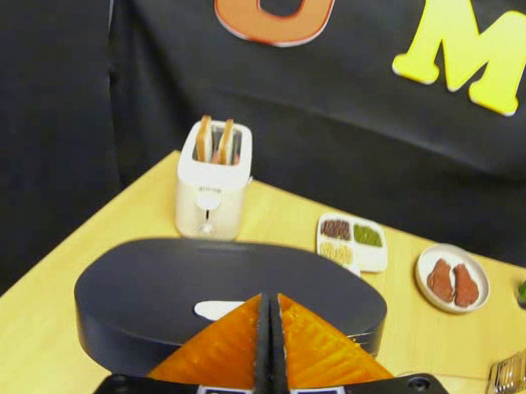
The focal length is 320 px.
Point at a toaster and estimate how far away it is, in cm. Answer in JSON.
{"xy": [212, 184], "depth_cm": 46.1}
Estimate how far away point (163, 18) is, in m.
0.65
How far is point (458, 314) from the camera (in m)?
0.48
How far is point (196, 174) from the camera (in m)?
0.46
